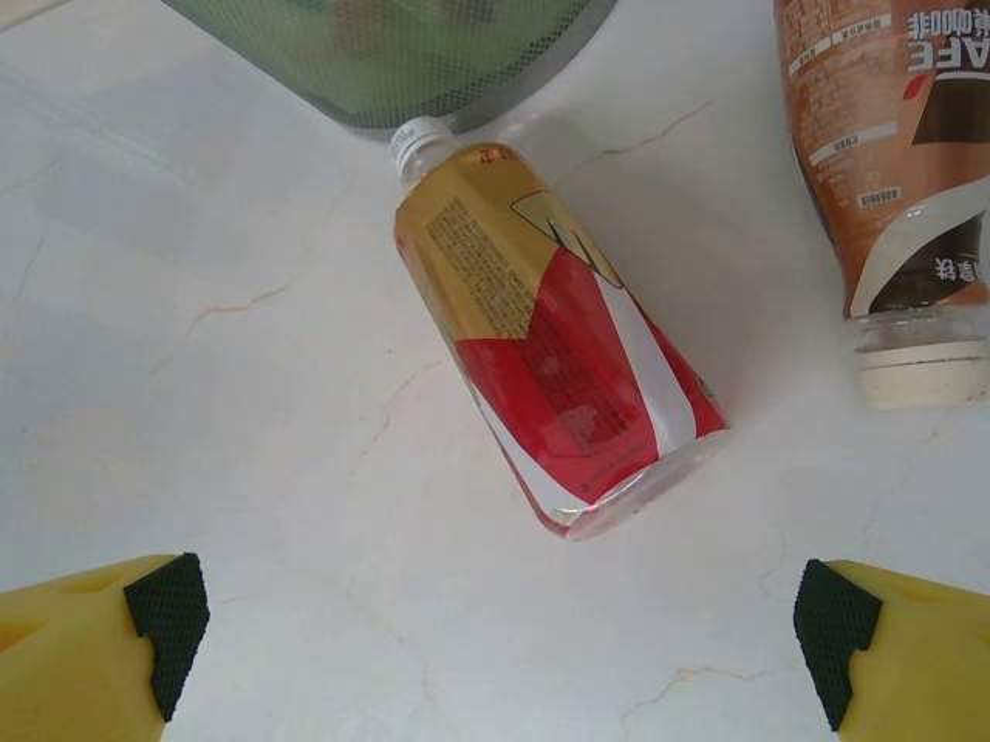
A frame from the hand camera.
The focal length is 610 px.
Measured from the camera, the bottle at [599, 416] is 17.7 cm away.
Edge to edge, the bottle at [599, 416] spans 6.1 cm.
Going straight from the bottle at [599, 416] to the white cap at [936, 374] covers 9.7 cm.
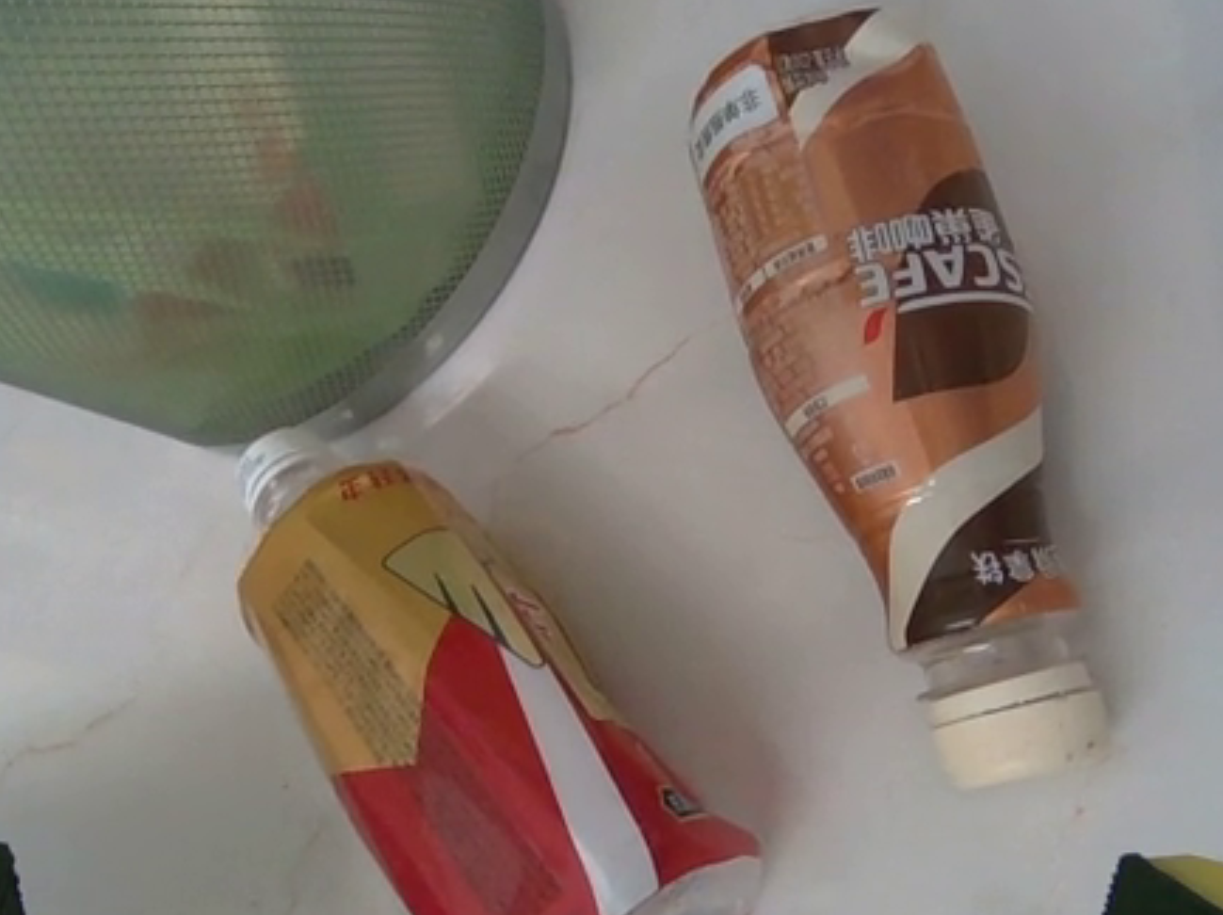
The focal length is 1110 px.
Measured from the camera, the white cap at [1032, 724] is 20.4 cm away.
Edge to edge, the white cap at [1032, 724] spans 1.9 cm.
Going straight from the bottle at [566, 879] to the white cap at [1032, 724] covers 9.1 cm.
